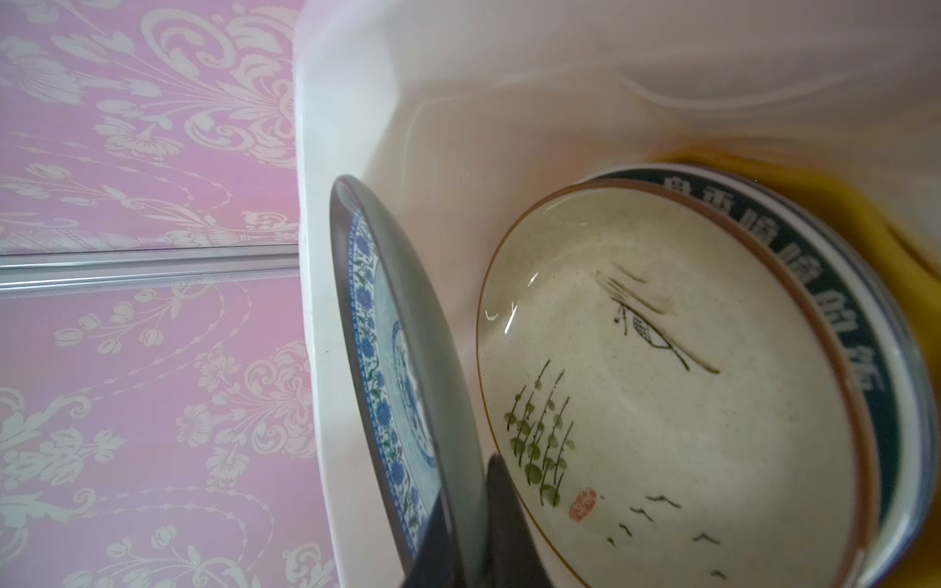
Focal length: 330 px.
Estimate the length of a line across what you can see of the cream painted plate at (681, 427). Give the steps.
True size ≈ 17.5 cm
Edge pixels: (481, 384), (855, 384)
Size in pixels = 855 - 481 = 374 px
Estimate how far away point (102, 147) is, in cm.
25.2
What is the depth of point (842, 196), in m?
0.103
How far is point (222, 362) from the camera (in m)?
0.474
